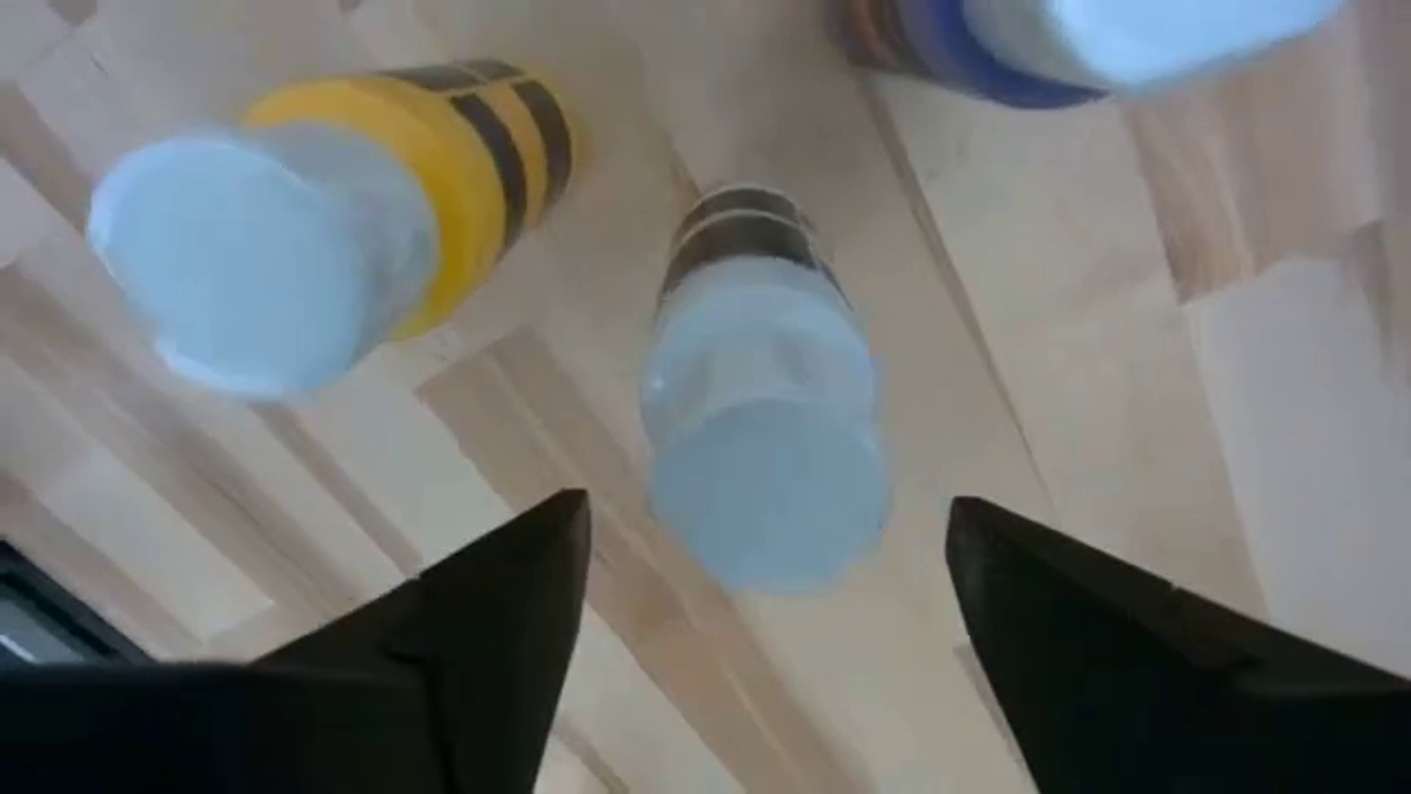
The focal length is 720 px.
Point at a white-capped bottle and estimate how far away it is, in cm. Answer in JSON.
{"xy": [761, 420], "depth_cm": 7.6}
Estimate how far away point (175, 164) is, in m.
0.066
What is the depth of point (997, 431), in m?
0.187
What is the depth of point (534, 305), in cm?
17.5
